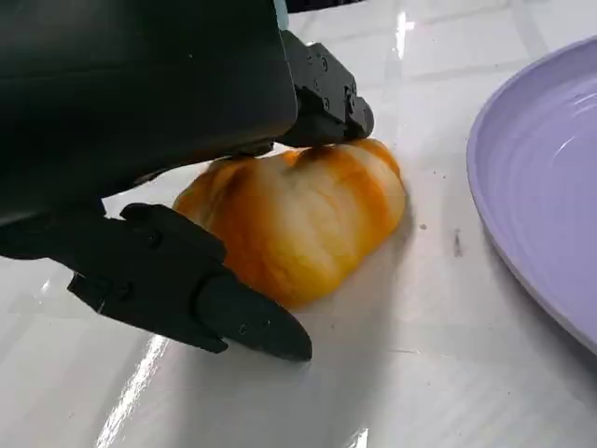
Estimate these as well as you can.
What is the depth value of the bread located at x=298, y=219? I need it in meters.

0.130 m

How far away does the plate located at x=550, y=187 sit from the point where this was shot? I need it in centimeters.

15.0 cm

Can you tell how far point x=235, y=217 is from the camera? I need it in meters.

0.130 m

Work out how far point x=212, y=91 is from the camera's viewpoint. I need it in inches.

2.8 in

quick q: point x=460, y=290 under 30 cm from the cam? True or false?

true

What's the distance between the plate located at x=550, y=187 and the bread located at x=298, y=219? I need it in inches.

4.2 in

